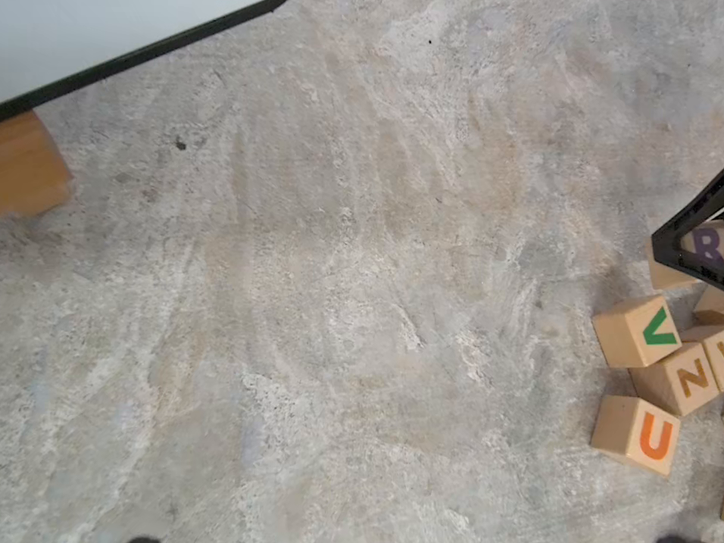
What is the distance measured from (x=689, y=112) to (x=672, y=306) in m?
0.129

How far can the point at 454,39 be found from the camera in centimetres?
29.4

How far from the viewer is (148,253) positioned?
0.241 meters

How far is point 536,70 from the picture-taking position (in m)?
0.304

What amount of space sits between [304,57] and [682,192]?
0.831 feet

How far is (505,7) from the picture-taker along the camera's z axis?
1.003 feet

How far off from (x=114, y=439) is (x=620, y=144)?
31.7cm

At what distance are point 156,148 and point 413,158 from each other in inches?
5.00

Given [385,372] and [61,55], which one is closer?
[61,55]

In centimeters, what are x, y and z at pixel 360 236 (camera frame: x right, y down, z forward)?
(0.0, -1.7, 26.4)

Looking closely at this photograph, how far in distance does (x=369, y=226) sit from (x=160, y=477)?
14.3 centimetres

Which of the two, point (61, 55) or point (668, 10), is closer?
point (61, 55)

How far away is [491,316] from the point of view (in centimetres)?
27.4

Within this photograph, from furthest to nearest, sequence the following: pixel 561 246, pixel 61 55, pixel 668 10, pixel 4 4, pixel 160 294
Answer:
pixel 668 10
pixel 561 246
pixel 160 294
pixel 61 55
pixel 4 4

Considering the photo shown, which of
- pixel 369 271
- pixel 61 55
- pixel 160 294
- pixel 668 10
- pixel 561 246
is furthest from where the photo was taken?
pixel 668 10

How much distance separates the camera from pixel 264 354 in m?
0.246

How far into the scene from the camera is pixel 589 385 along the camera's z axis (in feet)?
0.927

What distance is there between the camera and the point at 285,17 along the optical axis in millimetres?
272

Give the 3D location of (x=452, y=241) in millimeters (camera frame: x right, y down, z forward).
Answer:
(50, -15, 275)

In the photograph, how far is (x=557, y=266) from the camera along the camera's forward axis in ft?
0.947

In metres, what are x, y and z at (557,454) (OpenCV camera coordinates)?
(0.108, 0.094, 0.272)

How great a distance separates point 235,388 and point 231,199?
0.084m

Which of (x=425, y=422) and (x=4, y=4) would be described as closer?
(x=4, y=4)
